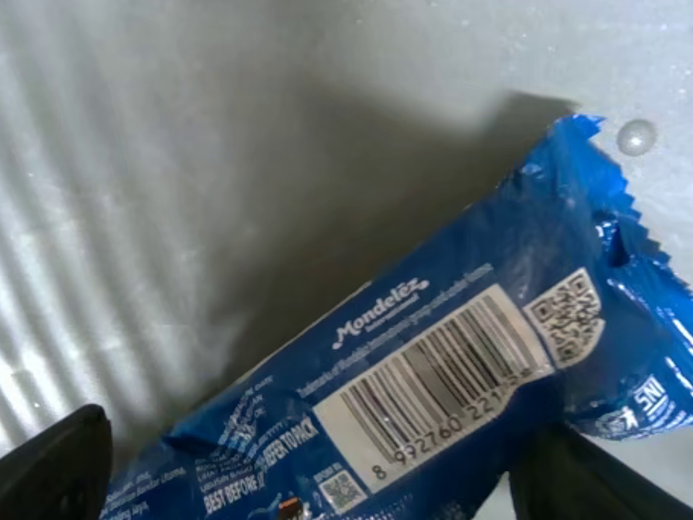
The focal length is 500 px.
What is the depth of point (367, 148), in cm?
10.3
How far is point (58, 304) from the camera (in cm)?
12.3
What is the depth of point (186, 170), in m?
0.109
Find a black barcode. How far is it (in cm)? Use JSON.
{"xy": [436, 389], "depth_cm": 8.2}
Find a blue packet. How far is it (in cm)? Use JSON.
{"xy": [535, 325], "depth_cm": 7.8}
